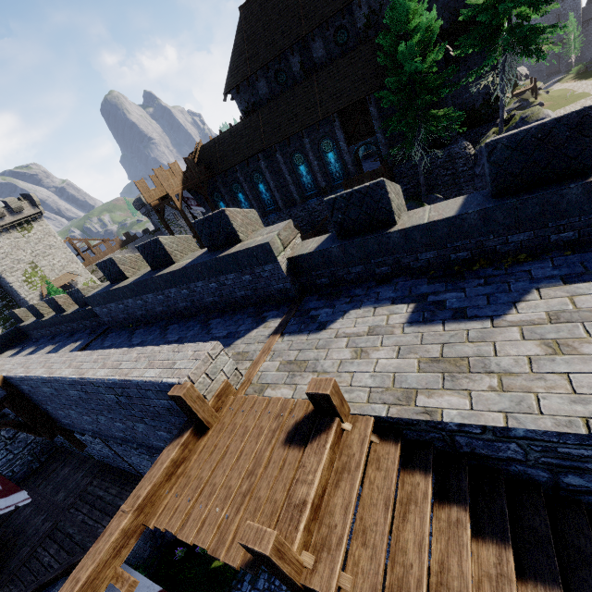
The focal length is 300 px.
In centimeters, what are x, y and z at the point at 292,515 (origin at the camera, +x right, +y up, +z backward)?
(-3, -227, -305)

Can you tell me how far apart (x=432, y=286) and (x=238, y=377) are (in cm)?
405

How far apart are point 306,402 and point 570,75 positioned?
92800 millimetres

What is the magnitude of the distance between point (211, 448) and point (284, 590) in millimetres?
10935

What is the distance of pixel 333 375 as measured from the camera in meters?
4.80

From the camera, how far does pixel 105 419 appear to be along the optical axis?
7719 mm

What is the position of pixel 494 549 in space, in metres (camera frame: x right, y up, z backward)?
(1.96, -2.51, -2.92)

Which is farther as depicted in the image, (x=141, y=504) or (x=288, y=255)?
(x=288, y=255)

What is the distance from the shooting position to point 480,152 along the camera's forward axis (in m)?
20.1

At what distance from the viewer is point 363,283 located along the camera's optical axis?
6.85m

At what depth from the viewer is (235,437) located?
14.2 feet

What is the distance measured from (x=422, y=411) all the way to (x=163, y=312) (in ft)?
30.7

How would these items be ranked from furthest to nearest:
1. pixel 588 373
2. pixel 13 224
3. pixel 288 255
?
1. pixel 13 224
2. pixel 288 255
3. pixel 588 373

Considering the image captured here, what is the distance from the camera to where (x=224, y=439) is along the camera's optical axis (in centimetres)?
438

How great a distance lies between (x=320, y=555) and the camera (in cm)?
284

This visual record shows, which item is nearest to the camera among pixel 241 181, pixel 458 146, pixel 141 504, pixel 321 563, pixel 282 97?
pixel 321 563

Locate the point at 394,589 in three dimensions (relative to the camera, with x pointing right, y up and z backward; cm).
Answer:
(90, -269, -271)

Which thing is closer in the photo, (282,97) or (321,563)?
(321,563)

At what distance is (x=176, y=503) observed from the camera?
3.81 m

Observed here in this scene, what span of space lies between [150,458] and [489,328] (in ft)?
37.7

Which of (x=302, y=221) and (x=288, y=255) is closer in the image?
(x=288, y=255)

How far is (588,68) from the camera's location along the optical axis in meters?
58.3

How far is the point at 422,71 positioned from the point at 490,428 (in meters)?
22.1
